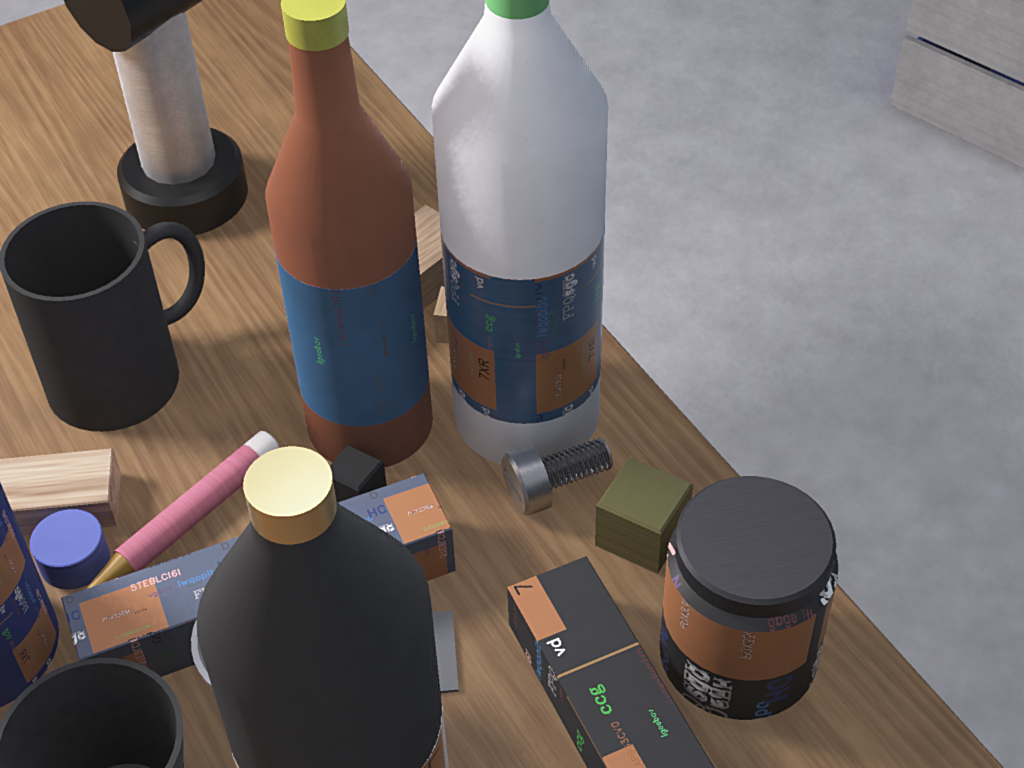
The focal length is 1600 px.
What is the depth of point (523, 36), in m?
0.747
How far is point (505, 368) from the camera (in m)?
0.879
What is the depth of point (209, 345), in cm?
101.3
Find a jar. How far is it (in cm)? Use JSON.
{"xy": [747, 597], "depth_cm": 75.0}
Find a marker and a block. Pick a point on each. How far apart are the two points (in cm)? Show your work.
Marker: pixel (185, 511), depth ≈ 90.5 cm
Block: pixel (641, 514), depth ≈ 86.8 cm
Offset across the image ≈ 25.5 cm
Depth offset = 90.5 - 86.8 = 3.7 cm
Total distance = √(offset across the image² + depth offset²) = √(25.5² + 3.7²) = 25.8 cm
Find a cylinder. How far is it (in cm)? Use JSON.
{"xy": [69, 549], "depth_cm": 88.1}
